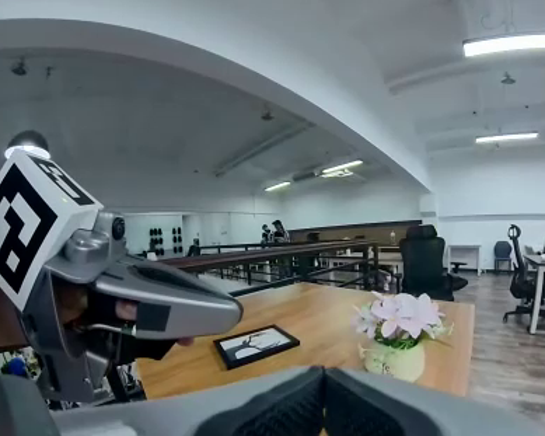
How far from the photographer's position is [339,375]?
0.250ft

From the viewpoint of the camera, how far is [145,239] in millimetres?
5202

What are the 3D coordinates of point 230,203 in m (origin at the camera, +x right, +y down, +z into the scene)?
(-1.118, -0.382, 5.811)

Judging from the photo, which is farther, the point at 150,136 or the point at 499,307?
the point at 150,136

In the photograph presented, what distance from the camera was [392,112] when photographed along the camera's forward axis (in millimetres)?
3029

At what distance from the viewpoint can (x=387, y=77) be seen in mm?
2805

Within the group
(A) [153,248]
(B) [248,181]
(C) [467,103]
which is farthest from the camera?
(B) [248,181]

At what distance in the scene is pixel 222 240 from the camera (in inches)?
216.97

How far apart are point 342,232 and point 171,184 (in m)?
4.546

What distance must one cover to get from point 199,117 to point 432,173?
5.317 meters

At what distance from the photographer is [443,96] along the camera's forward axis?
277.9 centimetres

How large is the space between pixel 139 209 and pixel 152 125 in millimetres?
2106

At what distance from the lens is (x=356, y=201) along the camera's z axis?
18.025 feet

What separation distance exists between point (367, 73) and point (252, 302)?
3.173 meters

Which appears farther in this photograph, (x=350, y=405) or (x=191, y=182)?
(x=191, y=182)

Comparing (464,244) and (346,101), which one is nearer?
(346,101)

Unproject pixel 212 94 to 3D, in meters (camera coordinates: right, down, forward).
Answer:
(-0.917, -1.809, 3.056)

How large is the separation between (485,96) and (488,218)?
107.84 inches

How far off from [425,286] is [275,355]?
209.6 centimetres

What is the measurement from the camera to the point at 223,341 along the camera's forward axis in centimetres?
55.1

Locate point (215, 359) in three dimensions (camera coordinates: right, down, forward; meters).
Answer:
(-0.162, 0.349, 0.468)

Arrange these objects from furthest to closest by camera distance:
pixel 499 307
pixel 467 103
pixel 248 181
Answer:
pixel 248 181
pixel 467 103
pixel 499 307

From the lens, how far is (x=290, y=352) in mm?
473
